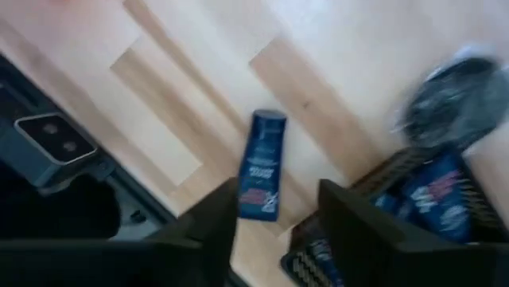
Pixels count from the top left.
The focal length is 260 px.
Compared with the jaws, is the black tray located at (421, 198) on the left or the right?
right
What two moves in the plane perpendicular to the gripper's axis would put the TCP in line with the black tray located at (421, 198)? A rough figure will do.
0.11 meters right and 0.05 meters down
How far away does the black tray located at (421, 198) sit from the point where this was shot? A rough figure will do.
0.19 meters
